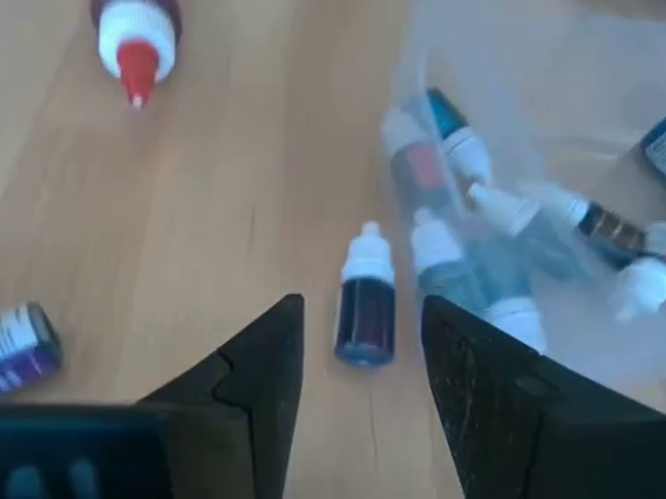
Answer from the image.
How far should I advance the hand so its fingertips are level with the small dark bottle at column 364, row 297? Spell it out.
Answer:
three centimetres
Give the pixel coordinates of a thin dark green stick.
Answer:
not visible
